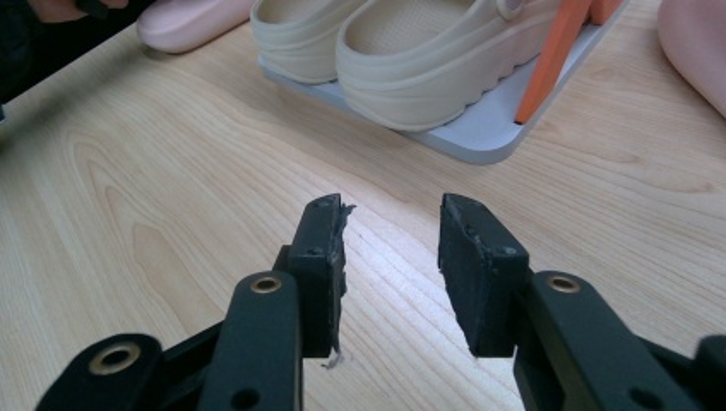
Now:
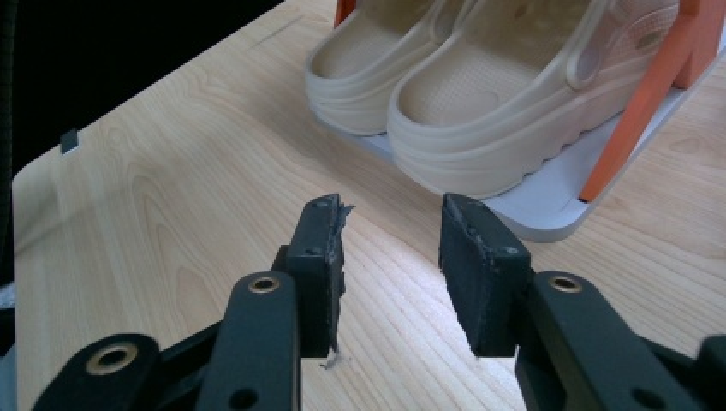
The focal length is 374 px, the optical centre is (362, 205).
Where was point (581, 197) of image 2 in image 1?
[516, 120]
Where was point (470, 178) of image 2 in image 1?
[416, 107]
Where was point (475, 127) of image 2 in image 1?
[417, 54]
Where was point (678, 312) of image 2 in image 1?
[599, 208]
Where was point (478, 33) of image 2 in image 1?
out of view
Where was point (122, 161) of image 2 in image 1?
[59, 130]
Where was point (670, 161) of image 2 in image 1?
[590, 88]
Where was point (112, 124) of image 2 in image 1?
[42, 94]
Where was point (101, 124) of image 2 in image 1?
[30, 95]
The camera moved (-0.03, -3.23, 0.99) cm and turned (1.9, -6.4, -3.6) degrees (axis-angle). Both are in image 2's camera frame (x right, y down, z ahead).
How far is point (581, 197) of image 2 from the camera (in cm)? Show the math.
In image 1: (516, 120)
Lens distortion: small
With the camera's turn undone = (516, 120) rotated by (-1.9, 6.4, 3.6) degrees = (571, 140)
Disparity in y = 140 − 197 = -57 px
Pixels from centre = 140 − 205 = -65 px
Depth = (focal length × move down − pixels from centre × move ahead) / disparity = (374 × (-3.23) − (-65) × 0.99) / (-57) = (-1208.02 − (-64.35)) / (-57) = -1143.67 / (-57) = 20.1 cm
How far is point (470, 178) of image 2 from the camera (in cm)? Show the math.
In image 1: (416, 107)
Lens distortion: small
With the camera's turn undone = (416, 107) rotated by (-1.9, 6.4, 3.6) degrees = (465, 123)
Disparity in y = 123 − 178 = -55 px
Pixels from centre = 123 − 205 = -82 px
Depth = (focal length × move down − pixels from centre × move ahead) / disparity = (374 × (-3.23) − (-82) × 0.99) / (-55) = (-1208.02 − (-81.18)) / (-55) = -1126.84 / (-55) = 20.5 cm
